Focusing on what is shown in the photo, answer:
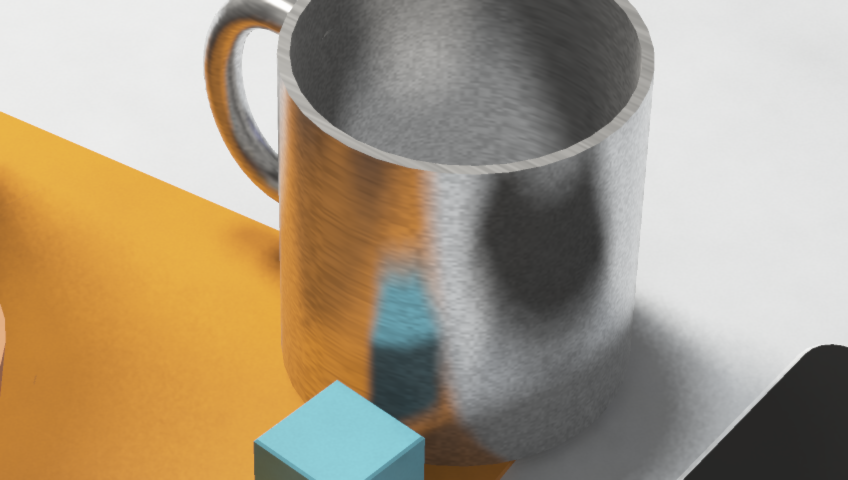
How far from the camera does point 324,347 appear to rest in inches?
30.32

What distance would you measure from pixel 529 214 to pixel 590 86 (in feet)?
0.239

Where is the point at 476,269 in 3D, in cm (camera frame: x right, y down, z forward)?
(1.2, 0.7, 73.4)

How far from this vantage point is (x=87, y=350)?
0.805 meters

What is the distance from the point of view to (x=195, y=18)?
2.993 feet

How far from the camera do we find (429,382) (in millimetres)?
759

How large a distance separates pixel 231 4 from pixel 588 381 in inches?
5.09

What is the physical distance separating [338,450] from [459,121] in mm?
114

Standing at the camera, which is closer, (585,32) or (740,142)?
(585,32)

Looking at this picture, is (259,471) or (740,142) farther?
(740,142)

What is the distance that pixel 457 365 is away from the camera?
75.4 cm

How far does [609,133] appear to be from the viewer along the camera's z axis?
2.382ft

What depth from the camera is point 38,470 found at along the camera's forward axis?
77.4cm

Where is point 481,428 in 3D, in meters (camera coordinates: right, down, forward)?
(0.014, 0.046, 0.769)

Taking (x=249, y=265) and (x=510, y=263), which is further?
(x=249, y=265)

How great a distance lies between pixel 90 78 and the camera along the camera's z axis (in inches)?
35.07

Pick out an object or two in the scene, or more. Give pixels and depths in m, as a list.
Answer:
- mug [451, 253]: 0.731 m

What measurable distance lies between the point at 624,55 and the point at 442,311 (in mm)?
80
